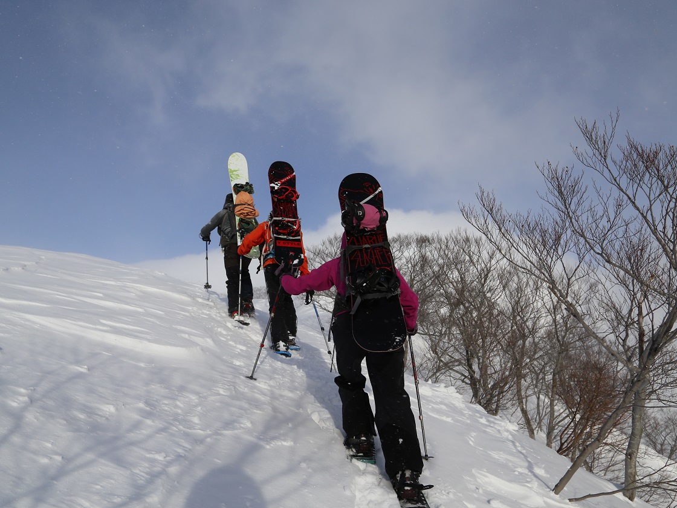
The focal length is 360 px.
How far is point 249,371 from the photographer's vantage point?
4313 millimetres

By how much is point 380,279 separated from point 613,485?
6400 mm

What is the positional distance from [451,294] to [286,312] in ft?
55.5

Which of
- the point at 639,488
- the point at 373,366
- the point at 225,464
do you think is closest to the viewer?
the point at 225,464

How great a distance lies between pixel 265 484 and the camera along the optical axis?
7.10 ft

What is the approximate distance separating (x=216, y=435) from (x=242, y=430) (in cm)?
26

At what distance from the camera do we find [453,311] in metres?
20.2

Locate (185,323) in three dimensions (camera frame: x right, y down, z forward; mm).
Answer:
(-2343, 1071, 5338)

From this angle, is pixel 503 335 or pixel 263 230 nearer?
pixel 263 230

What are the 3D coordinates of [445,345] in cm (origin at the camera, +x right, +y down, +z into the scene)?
(665, 575, 2261)

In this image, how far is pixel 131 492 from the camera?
65.4 inches

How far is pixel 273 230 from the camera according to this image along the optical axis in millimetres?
5374

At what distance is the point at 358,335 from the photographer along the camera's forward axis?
2.85m

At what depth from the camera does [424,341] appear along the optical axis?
25.5 metres

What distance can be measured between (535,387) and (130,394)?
21459 millimetres

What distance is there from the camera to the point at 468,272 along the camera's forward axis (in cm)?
2132

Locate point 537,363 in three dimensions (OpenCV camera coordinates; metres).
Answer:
(11.60, 6.42, 21.34)

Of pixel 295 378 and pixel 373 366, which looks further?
pixel 295 378

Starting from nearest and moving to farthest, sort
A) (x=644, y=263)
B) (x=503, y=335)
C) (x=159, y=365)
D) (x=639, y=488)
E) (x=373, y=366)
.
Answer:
(x=373, y=366), (x=159, y=365), (x=639, y=488), (x=644, y=263), (x=503, y=335)

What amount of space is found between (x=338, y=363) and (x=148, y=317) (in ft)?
10.8

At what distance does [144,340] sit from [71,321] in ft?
2.40

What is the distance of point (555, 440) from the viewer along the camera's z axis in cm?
2030

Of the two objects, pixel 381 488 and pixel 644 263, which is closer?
pixel 381 488
